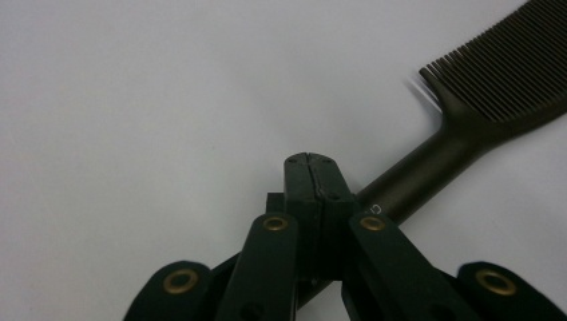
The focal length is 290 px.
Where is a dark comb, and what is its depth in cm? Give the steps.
Pixel: (496, 82)
Opposite edges: (436, 61), (492, 146)
Apparent size = √((492 - 436)² + (146 - 61)²) = 102 px
Physical size ≈ 4.7 cm
Depth = focal length × physical size / apparent size = 290 × 4.7 / 102 = 13.4 cm
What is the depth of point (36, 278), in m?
0.114
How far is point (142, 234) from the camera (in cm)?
11.9
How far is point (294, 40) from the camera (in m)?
0.144
